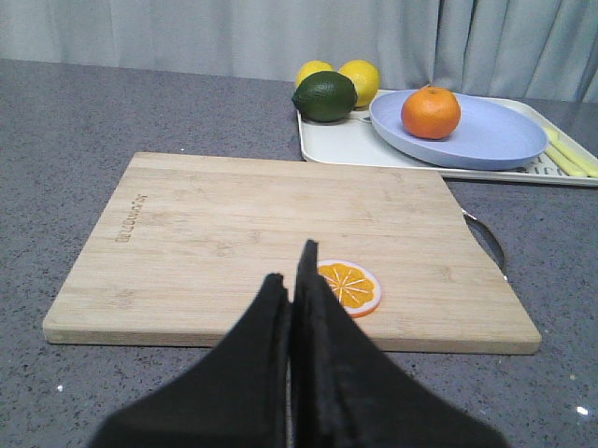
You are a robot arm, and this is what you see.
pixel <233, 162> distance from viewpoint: 0.486 m.
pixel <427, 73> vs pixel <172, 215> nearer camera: Pixel <172, 215>.
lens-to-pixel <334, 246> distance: 0.381 m.
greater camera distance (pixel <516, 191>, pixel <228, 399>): Pixel <516, 191>.
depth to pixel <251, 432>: 0.054 m.
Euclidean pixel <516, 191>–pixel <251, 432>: 0.535 m.
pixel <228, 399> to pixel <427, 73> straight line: 0.799 m.
